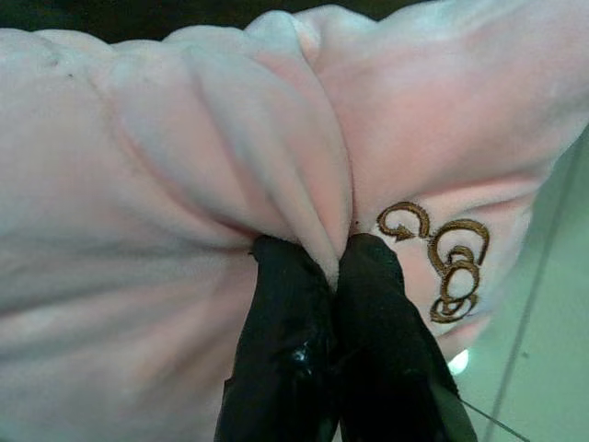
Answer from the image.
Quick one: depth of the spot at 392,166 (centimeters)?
9.7 cm or so.
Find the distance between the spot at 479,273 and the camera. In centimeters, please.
11.4 cm.
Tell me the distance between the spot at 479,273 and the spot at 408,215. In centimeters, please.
I'd say 3.0 cm.
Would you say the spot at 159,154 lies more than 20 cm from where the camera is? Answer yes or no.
No
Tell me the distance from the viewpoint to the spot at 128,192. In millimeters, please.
Looks like 86 mm.
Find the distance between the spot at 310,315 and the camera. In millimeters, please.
I'd estimate 62 mm.
